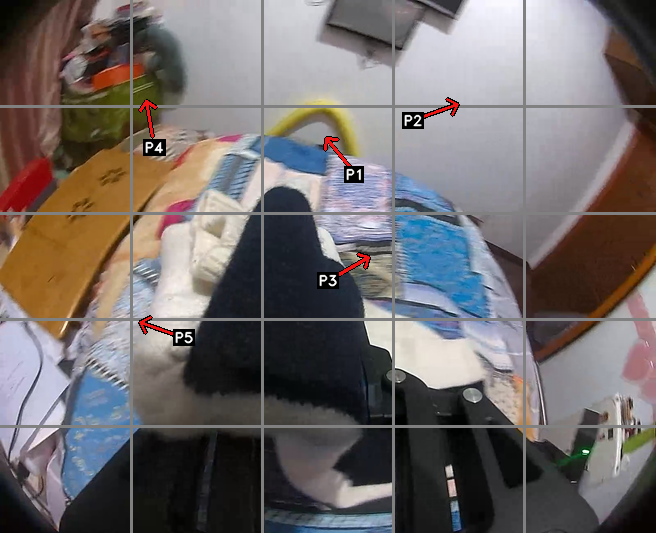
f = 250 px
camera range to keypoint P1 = 50.4 in
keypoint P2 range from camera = 40.8 in
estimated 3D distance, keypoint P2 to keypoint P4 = 66.6 in
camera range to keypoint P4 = 34.2 in
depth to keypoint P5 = 9.8 in
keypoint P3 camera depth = 18.6 in
